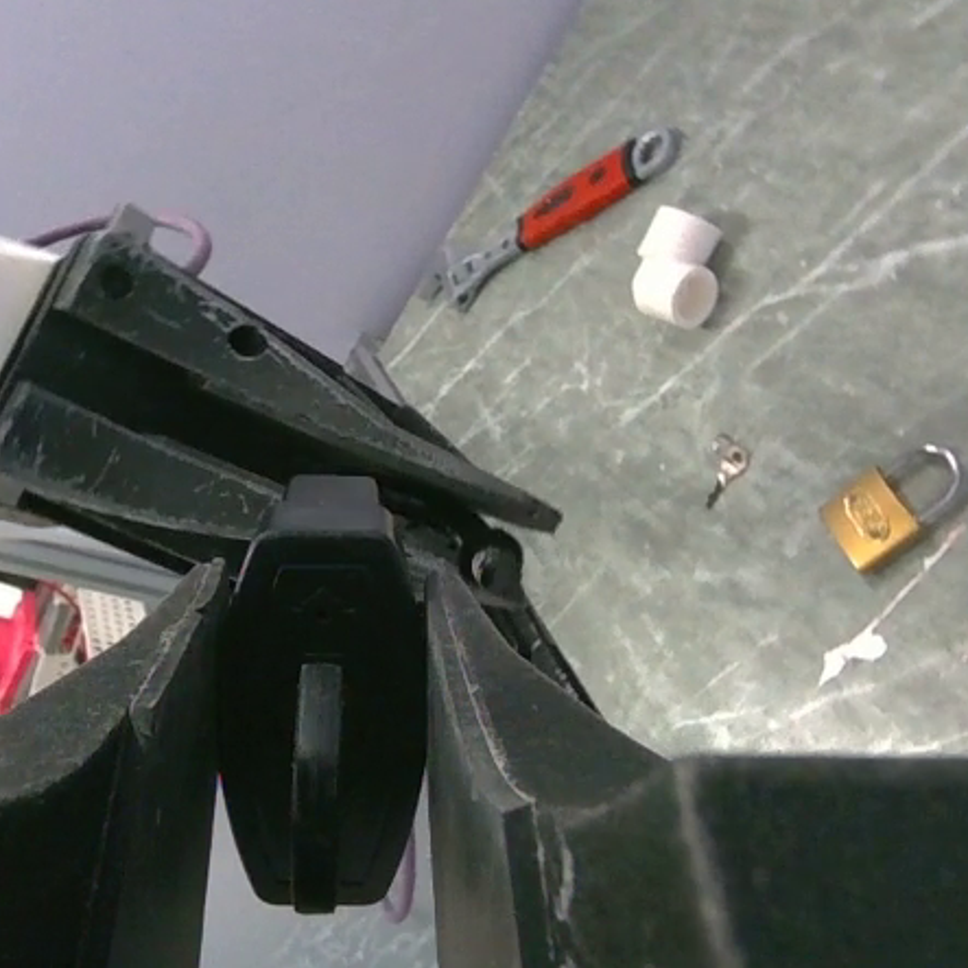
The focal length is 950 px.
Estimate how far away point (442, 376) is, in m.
0.740
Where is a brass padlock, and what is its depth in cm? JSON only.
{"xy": [872, 525], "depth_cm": 39.5}
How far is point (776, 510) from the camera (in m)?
0.451
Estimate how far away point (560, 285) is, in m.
0.647
